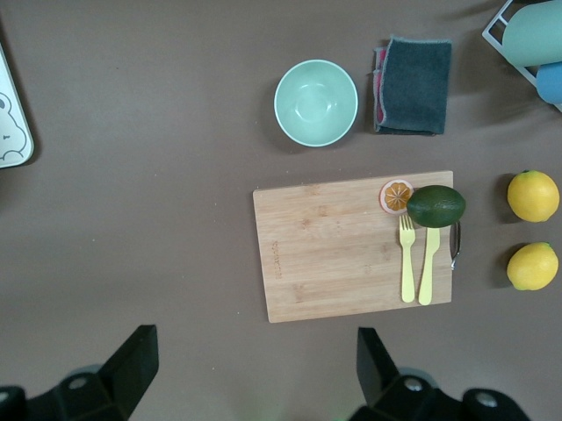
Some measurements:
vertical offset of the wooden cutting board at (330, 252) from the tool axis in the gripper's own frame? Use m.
You'd move 0.055 meters down.
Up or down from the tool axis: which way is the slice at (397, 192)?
Shift up.
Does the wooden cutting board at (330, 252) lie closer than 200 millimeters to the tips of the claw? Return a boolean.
False
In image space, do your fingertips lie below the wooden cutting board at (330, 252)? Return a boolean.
True.
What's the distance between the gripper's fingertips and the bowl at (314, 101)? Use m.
Something like 0.425 meters.
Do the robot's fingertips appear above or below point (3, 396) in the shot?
In the shot, the robot's fingertips are above point (3, 396).
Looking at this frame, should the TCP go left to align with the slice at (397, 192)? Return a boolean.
False
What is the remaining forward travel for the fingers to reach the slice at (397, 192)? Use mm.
That'd be 392 millimeters.
